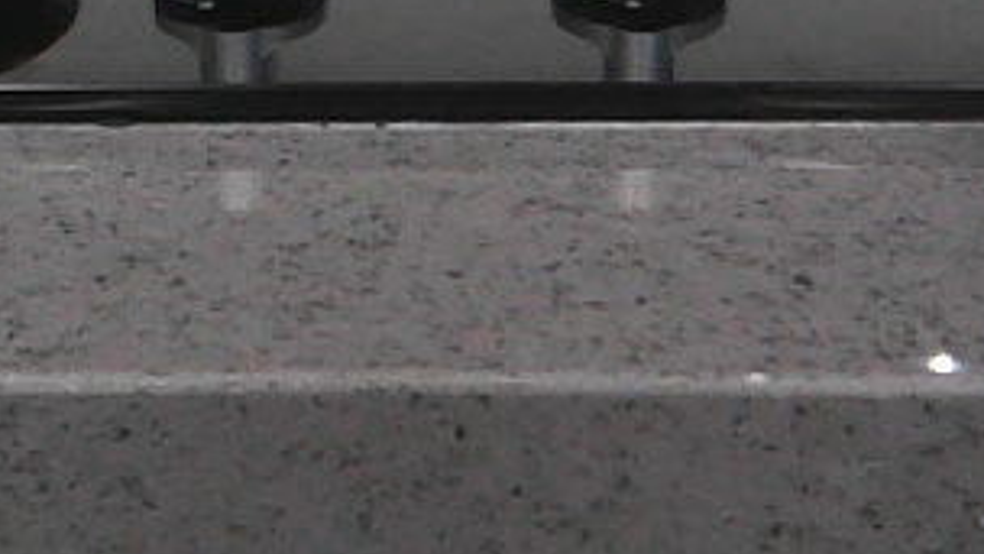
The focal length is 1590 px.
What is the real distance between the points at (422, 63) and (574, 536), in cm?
63.1
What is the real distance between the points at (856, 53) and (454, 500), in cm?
65.8
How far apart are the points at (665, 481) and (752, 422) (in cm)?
1.6
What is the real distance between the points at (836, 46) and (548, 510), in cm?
65.0
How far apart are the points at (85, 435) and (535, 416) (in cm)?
6.7
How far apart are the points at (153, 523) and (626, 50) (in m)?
0.17
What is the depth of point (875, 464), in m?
0.24
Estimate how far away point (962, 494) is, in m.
0.24
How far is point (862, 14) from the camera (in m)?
0.84
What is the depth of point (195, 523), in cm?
24.2
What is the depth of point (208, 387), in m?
0.23
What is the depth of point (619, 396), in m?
0.23
